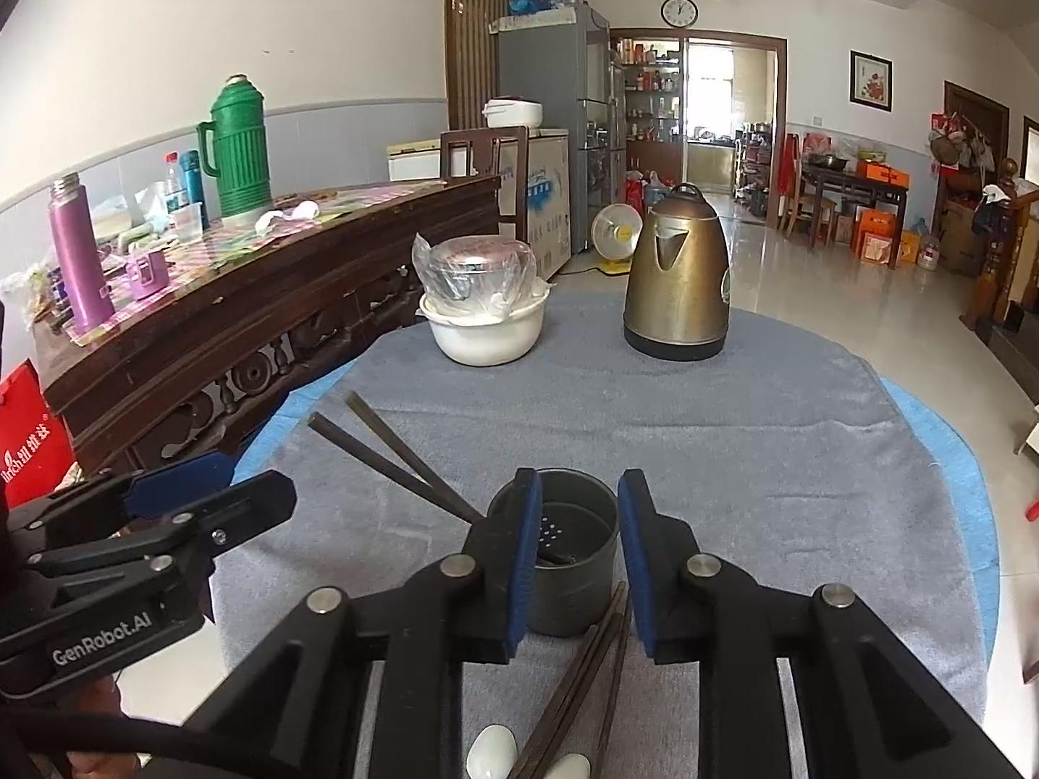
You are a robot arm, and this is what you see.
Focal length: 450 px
> width check, the brass-coloured kettle at (681, 280) vs 8 centimeters: is it wider
yes
> Could you estimate how far the brass-coloured kettle at (681, 280) is from the camera? In centimetres, please. No need to be exact. Tell me briefly.
57 centimeters or so.
